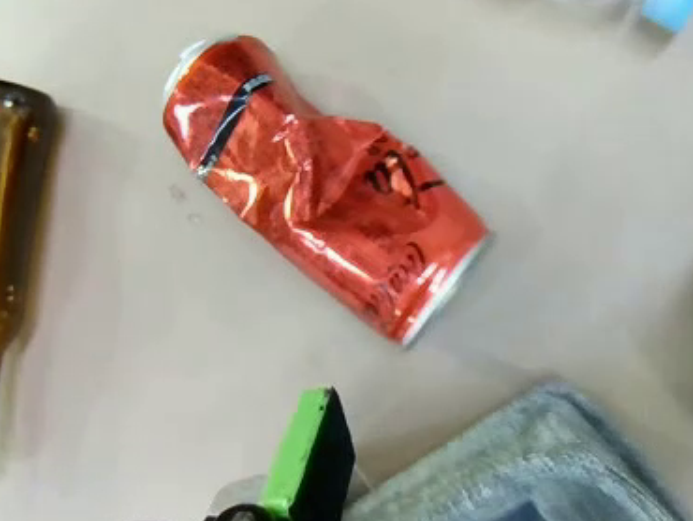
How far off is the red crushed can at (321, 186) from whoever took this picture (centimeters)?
Its depth is about 21.7 cm.
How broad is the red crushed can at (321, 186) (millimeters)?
52 mm wide.
